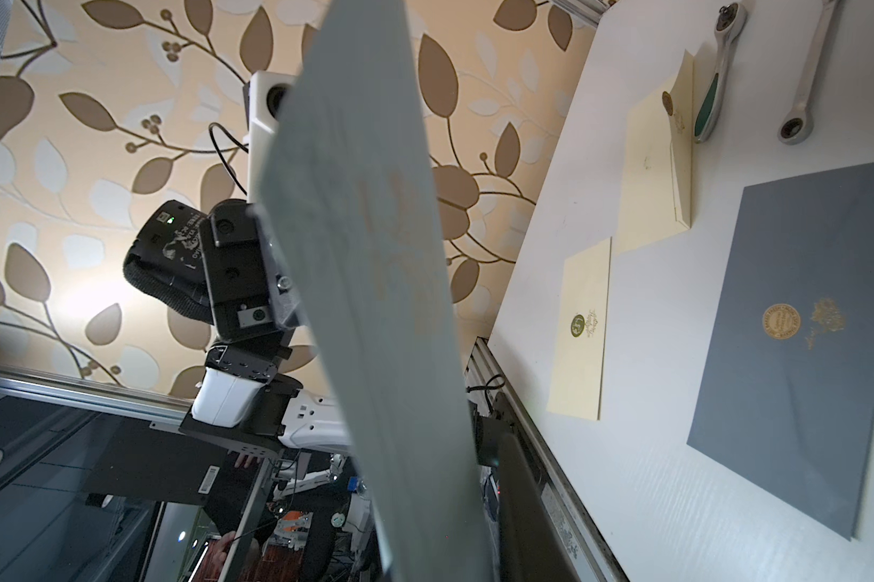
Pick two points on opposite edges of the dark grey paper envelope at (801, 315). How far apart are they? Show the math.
True span ≈ 21.7 cm
Opposite edges: (770, 492), (827, 171)
Span in pixels = √((827 − 770)² + (492 − 171)²) = 326 px
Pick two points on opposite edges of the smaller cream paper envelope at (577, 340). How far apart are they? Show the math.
True span ≈ 21.9 cm
Opposite edges: (572, 416), (585, 250)
Span in pixels = √((585 − 572)² + (416 − 250)²) = 167 px
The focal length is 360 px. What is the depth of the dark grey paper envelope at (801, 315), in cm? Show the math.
Depth = focal length × true span / span in pixels = 360 × 21.7 / 326 = 24.0 cm
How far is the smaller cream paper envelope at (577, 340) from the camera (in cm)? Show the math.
Depth = focal length × true span / span in pixels = 360 × 21.9 / 167 = 47.2 cm
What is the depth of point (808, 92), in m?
0.291
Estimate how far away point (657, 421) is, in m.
0.342
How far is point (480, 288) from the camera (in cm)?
85.0
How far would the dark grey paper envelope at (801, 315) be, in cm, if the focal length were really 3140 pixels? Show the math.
Depth = focal length × true span / span in pixels = 3140 × 21.7 / 326 = 209.0 cm
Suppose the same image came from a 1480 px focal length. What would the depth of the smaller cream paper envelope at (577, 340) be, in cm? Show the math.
Depth = focal length × true span / span in pixels = 1480 × 21.9 / 167 = 194.1 cm
